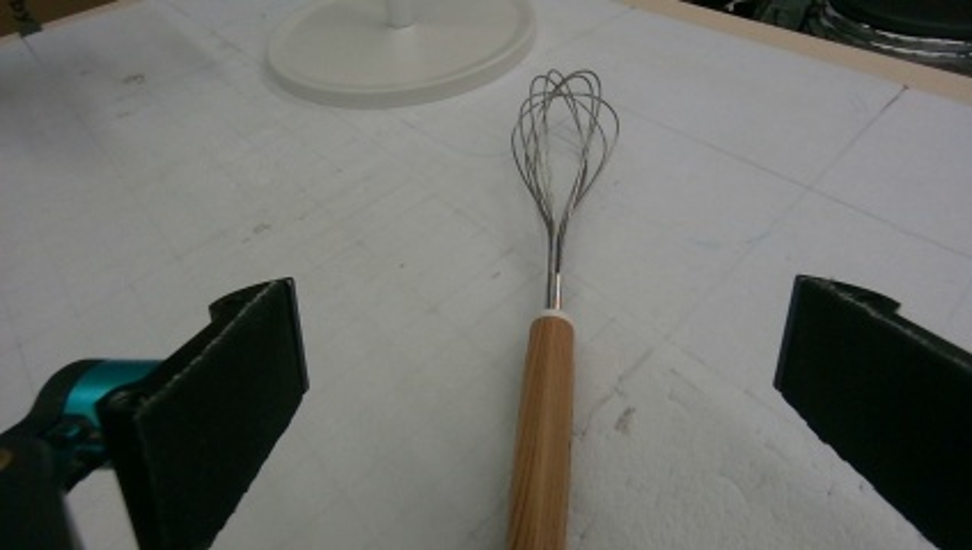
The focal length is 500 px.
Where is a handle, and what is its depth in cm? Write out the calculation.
Pixel: (542, 461)
Endpoints: (518, 429), (569, 433)
Size in the image = sqrt((569 - 518)^2 + (433 - 429)^2) = 51 px
True size: about 1.6 cm
Depth = focal length * true size / size in the image = 500 * 1.6 / 51 = 15.7 cm
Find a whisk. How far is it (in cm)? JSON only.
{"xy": [565, 97], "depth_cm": 31.6}
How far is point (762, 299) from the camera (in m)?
0.200
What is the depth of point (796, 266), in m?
0.210
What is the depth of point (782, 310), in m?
0.196
